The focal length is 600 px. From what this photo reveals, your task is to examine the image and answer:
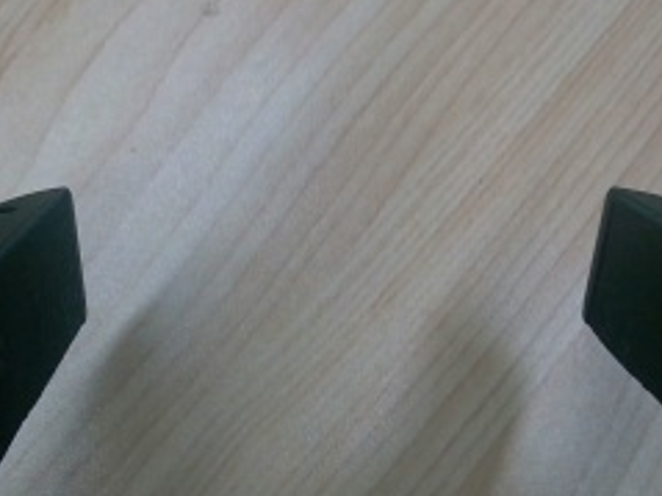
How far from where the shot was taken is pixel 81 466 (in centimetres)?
9.9

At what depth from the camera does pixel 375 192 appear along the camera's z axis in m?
0.124

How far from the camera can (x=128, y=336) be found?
10.7cm

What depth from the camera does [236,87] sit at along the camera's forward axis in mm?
130

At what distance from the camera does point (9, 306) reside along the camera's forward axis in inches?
2.80

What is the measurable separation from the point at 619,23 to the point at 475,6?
0.119 ft

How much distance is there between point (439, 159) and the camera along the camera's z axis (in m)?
0.129

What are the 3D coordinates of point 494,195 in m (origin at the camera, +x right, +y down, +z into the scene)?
(0.034, -0.011, 0.127)

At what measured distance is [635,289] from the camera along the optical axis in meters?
0.090

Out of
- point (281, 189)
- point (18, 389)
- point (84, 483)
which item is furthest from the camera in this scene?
point (281, 189)

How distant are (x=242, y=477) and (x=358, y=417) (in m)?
0.022

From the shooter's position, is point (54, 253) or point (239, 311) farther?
point (239, 311)

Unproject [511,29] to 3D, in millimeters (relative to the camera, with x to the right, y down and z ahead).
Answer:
(43, -53, 146)

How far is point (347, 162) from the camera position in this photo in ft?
0.413

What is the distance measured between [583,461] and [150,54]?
0.391ft

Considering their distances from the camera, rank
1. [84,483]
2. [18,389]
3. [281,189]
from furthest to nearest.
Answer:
1. [281,189]
2. [84,483]
3. [18,389]

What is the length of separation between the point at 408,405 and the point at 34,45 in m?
0.111

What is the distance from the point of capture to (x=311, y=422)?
106 mm

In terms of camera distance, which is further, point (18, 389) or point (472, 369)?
point (472, 369)

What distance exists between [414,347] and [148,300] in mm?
50

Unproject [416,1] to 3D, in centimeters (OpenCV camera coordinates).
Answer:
(2.1, -6.0, 14.6)

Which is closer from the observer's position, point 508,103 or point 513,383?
point 513,383
